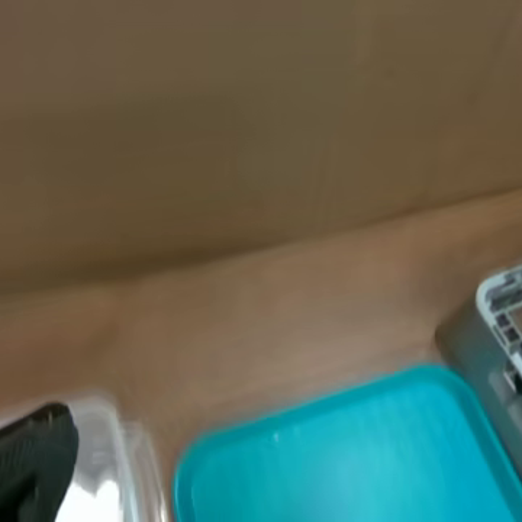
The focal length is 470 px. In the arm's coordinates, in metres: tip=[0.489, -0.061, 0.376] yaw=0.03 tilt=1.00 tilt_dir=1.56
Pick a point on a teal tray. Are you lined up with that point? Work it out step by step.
Teal tray: pixel (383, 454)
Spot straight below the gripper: (275, 517)
Offset right in the image ≈ 0.102 m
Offset up in the image ≈ 0.055 m
Image right, in the arm's axes = (cos(yaw), sin(yaw)) = (cos(0.03), sin(0.03)) = (1.000, 0.030)
Image up, in the arm's axes = (-sin(yaw), cos(yaw)) = (-0.030, 1.000)
Move = offset right · image right + offset up · image up = 0.102 · (1.000, 0.030) + 0.055 · (-0.030, 1.000) = (0.100, 0.058) m
Goal = tip + move = (0.489, -0.061) + (0.100, 0.058) = (0.589, -0.003) m
Distance to move = √(0.100² + 0.058²) = 0.116 m
Lined up (within 0.02 m)? 0.116 ≥ 0.02, so no
